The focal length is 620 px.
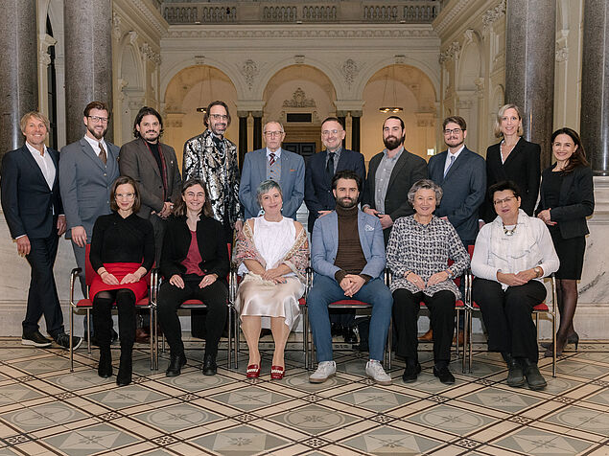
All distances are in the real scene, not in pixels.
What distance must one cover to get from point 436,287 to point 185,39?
59.1 ft

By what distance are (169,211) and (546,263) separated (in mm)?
3378

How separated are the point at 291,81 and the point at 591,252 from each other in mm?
19779

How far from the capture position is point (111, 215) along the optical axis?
5.40 m

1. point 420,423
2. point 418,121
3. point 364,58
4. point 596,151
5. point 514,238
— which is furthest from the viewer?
point 418,121

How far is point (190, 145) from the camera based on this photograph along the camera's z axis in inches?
228

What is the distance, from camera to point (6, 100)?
7221 millimetres

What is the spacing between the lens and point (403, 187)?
577 centimetres

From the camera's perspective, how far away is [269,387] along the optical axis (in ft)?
16.0

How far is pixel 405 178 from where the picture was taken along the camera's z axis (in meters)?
5.75

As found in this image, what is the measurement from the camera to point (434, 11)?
2071 cm

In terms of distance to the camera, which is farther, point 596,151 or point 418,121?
point 418,121

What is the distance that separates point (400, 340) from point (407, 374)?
273 millimetres

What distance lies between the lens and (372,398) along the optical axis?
15.2 ft

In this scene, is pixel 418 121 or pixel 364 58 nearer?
pixel 364 58

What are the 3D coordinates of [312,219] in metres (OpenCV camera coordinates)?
(0.08, -0.08, 6.12)

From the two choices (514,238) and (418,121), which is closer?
(514,238)

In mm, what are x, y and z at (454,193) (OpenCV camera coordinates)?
(1376, -322, 5697)

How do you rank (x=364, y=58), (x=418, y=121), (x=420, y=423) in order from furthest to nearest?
(x=418, y=121) > (x=364, y=58) > (x=420, y=423)

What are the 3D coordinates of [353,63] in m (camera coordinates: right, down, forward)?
(1.65, -5.56, 20.94)

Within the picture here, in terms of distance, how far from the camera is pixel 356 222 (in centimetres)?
550

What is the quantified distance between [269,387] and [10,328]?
3289mm

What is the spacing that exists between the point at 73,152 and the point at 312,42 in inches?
645
